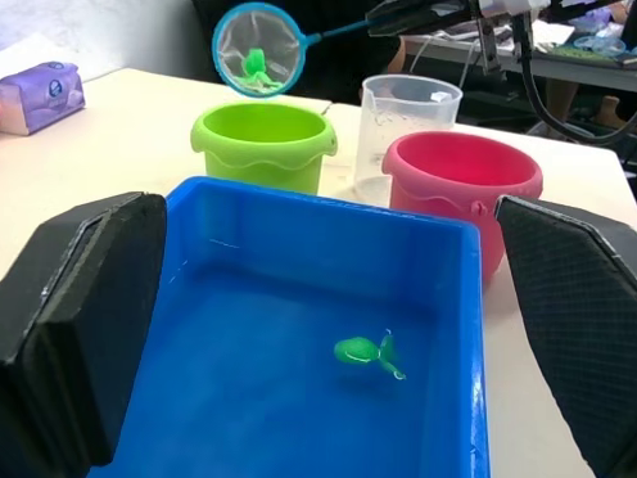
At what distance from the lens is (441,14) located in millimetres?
348

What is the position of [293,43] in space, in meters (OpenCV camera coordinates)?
(-0.019, -0.147, 0.373)

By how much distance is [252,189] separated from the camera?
1.062 feet

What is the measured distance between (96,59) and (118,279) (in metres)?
0.83

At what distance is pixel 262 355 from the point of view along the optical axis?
10.97 inches

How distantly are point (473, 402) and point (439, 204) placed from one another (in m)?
0.17

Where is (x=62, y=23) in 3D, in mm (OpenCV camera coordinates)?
(-373, -313, 711)

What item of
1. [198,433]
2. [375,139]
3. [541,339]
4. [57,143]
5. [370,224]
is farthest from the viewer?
[57,143]

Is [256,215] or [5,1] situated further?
[5,1]

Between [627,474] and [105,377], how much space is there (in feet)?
0.22

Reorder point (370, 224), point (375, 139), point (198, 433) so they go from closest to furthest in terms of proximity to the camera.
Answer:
point (198, 433) < point (370, 224) < point (375, 139)

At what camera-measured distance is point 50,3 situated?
68.8 cm

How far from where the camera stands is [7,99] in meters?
0.56

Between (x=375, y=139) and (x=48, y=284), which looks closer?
(x=48, y=284)

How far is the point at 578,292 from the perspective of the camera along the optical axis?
0.07 meters

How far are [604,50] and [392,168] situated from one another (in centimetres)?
99.0

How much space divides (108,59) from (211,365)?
700 mm

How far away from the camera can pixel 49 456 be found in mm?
60

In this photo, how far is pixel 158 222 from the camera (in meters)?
0.09

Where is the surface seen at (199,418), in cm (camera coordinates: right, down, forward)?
(-5.8, 8.6, 24.1)

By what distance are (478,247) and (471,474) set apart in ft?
0.50

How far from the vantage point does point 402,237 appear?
304mm
